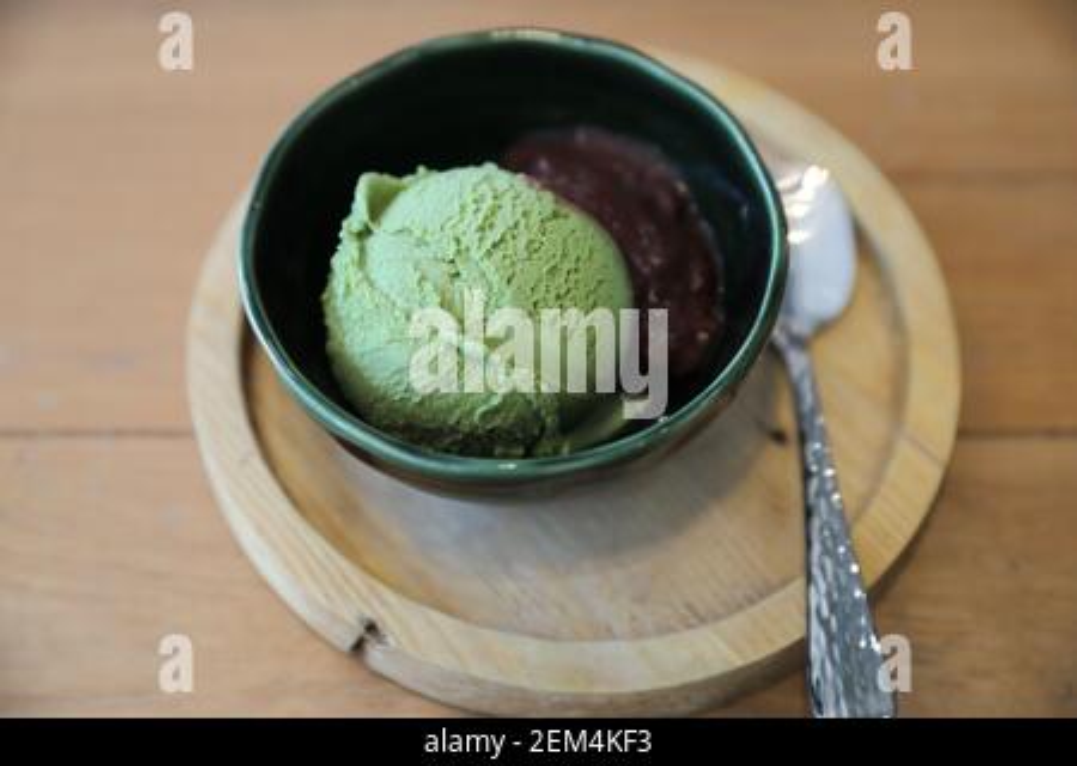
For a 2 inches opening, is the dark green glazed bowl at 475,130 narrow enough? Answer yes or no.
no

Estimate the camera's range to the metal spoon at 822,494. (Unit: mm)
351 millimetres

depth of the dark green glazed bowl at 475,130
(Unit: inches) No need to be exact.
15 inches

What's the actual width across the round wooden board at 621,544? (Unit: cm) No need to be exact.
16 centimetres

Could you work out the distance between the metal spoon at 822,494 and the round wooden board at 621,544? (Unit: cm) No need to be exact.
5 centimetres

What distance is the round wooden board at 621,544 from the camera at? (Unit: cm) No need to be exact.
35 centimetres

